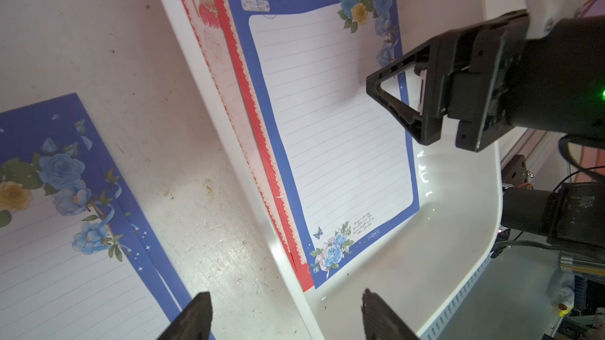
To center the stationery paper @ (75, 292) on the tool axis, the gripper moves 14 cm to the left and 4 cm down.
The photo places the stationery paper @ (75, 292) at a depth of 15 cm.
